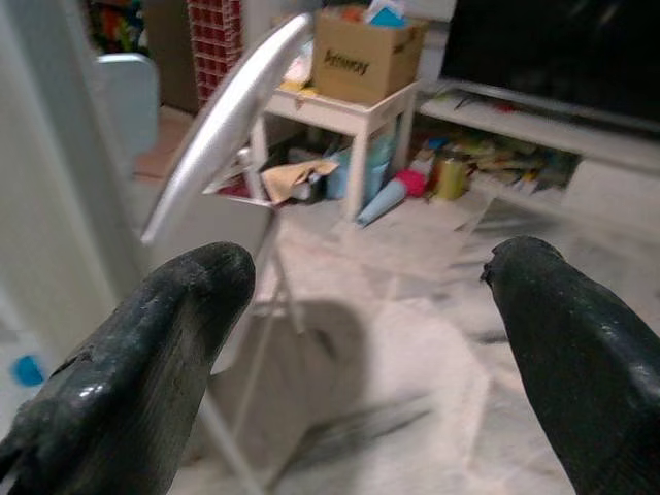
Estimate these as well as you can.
Find the distance between the spot at column 466, row 446 and the silver door handle at column 222, row 124. In cm, please.
82.3 centimetres

Please tell me the depth of the silver door handle at column 222, row 124 as seen from the camera. In cm, please.
36.5 centimetres

Compare the depth of the spot at column 466, row 446 and the spot at column 543, row 409; which is closer to the camera?
the spot at column 543, row 409

Could you estimate how far the spot at column 31, row 98 is from the camera, in cm?
25.6 centimetres

Is the spot at column 209, row 248 nearer the camera than the spot at column 294, row 479, or is it the reverse?
the spot at column 209, row 248

